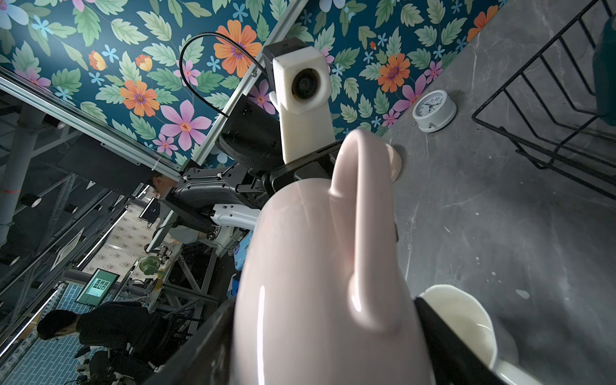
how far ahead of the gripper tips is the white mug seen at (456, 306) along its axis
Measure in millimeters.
108

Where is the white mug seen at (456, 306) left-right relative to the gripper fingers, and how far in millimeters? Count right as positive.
+164

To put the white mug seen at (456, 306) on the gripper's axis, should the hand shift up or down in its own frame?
down

